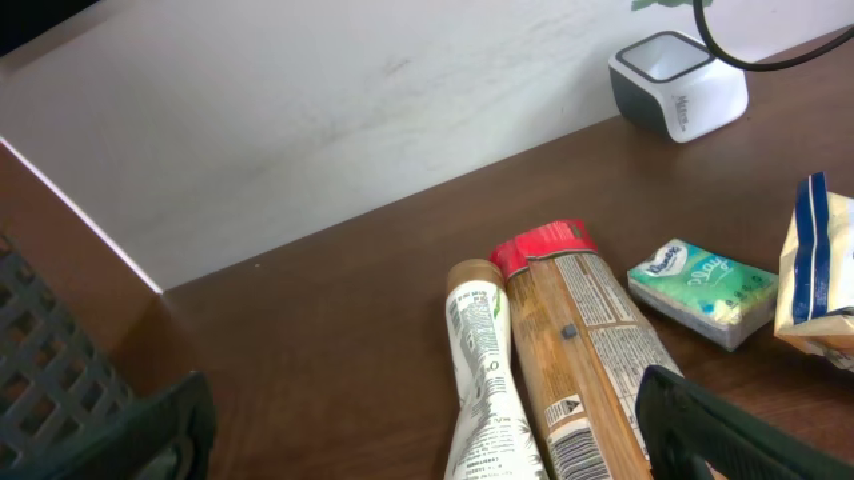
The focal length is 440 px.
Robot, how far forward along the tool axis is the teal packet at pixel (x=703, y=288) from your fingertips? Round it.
15 cm
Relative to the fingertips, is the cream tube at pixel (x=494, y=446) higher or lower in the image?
lower
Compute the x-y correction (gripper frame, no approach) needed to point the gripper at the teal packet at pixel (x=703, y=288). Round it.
17 cm to the right / 7 cm down
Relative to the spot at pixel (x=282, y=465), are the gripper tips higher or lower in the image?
higher
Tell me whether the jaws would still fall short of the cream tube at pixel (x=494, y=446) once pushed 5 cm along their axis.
yes
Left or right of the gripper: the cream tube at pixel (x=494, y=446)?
right
